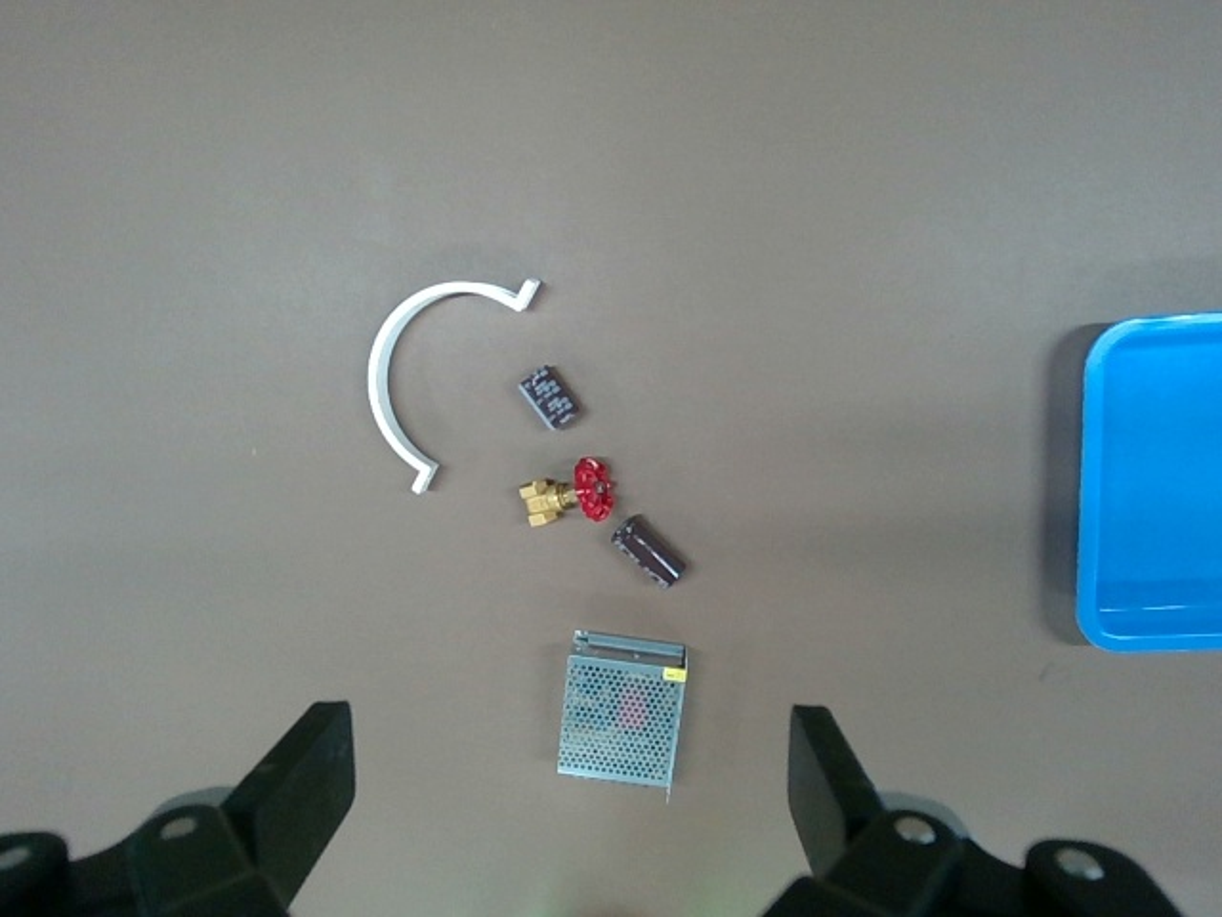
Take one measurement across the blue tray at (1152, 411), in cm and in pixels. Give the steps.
Real size: about 26.0 cm
Opposite edges: (1149, 319), (1149, 650)
Size in the image = 650 - 319 = 331 px
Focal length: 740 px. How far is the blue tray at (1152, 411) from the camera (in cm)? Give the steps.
Depth = focal length * real size / size in the image = 740 * 26.0 / 331 = 58.1 cm
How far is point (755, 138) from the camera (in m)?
0.573
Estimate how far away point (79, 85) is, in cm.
60.2
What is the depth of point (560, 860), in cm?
68.9
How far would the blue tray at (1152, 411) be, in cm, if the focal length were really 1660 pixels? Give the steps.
Depth = focal length * real size / size in the image = 1660 * 26.0 / 331 = 130.4 cm
